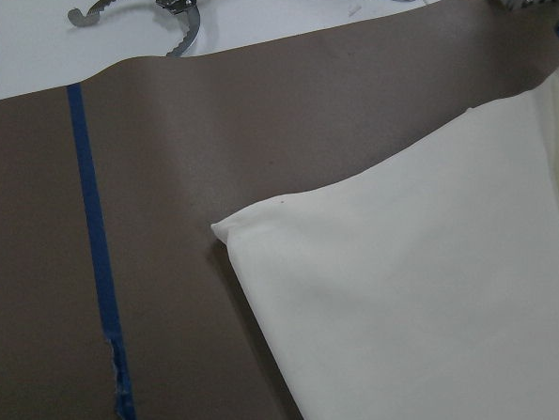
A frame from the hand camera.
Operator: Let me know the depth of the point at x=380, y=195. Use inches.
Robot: 11.5 inches
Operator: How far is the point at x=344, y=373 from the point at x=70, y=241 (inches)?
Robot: 7.2 inches
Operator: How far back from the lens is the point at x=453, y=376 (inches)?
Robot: 9.3 inches
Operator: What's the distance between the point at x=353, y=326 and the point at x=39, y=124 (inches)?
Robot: 10.2 inches
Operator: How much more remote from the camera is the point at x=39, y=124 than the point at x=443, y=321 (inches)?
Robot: 2.6 inches
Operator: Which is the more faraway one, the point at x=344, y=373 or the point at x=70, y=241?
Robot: the point at x=70, y=241
